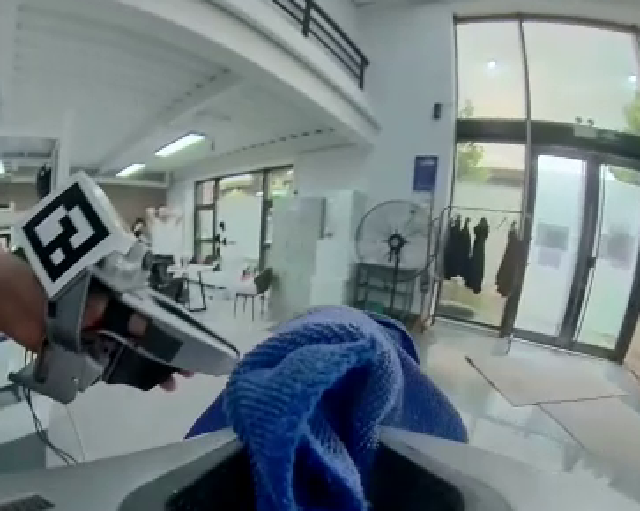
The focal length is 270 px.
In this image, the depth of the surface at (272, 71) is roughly 1946 mm.
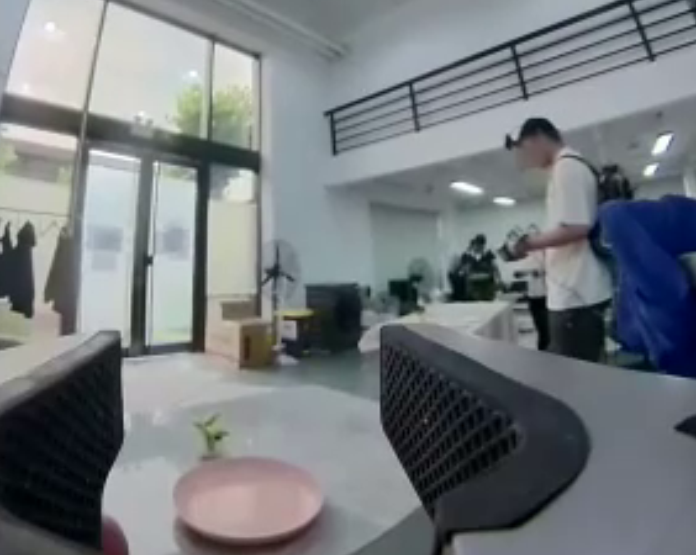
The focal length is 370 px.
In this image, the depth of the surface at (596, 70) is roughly 3500 mm.
